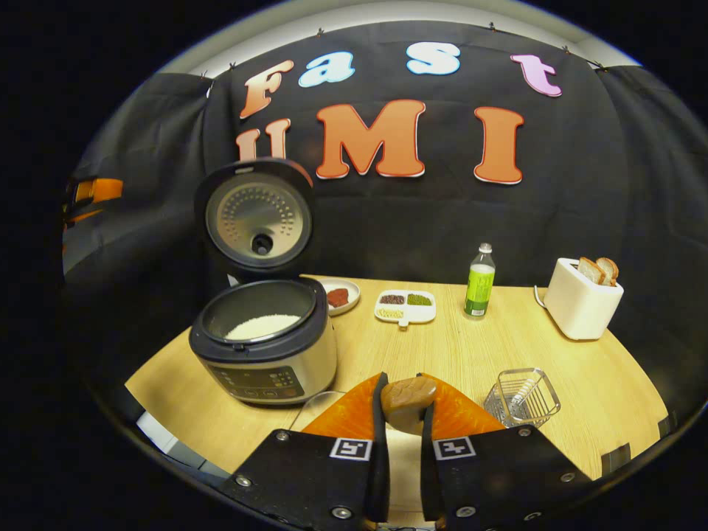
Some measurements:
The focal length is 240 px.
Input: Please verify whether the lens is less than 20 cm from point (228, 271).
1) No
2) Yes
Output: 1
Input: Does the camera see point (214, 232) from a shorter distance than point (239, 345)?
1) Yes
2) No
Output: 2
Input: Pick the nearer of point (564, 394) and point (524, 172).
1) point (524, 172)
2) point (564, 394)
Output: 2
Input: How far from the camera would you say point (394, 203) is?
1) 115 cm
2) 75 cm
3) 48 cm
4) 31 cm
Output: 2
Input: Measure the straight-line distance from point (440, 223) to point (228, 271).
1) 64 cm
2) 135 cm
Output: 1
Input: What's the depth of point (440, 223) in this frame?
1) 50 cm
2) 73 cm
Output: 2
